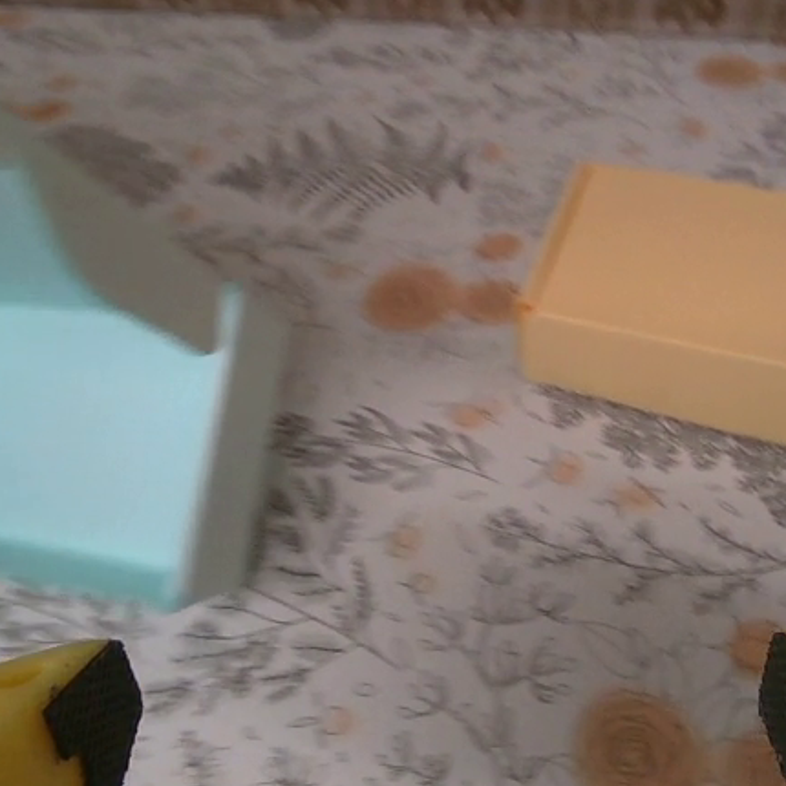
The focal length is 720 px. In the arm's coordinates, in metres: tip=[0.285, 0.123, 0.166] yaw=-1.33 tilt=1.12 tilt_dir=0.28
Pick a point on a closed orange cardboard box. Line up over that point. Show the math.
Closed orange cardboard box: pixel (730, 308)
Where the gripper would land: below the picture
Gap right in the picture ≈ 0.101 m
Gap up in the picture ≈ 0.166 m
Picture right, in the arm's axes = (cos(yaw), sin(yaw)) = (cos(-1.33), sin(-1.33)) = (0.238, -0.971)
Picture up, in the arm's axes = (-sin(yaw), cos(yaw)) = (0.971, 0.238)
Move = gap right × picture right + gap up × picture up = 0.101 × (0.238, -0.971) + 0.166 × (0.971, 0.238) = (0.185, -0.059) m
Goal = tip + move = (0.285, 0.123) + (0.185, -0.059) = (0.470, 0.064) m
Length of the move = √(0.185² + (-0.059)²) = 0.194 m
Lined up to begin with (within 0.02 m)? 0.194 ≥ 0.02, so no
